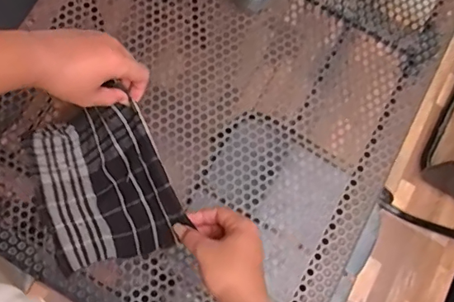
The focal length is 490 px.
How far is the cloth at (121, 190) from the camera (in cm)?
63.3
